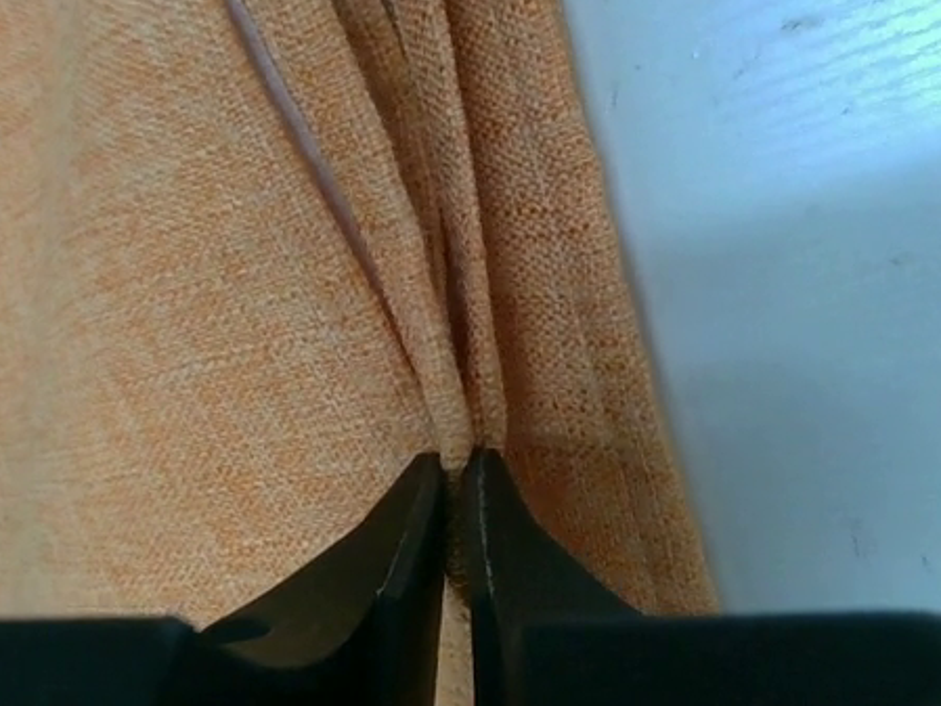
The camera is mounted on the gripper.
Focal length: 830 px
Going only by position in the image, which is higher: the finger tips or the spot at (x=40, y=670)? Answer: the finger tips
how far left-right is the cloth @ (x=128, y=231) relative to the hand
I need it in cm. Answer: left 7.3 cm
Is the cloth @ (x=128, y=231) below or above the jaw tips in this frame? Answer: above
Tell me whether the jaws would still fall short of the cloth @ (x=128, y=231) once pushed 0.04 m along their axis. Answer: yes
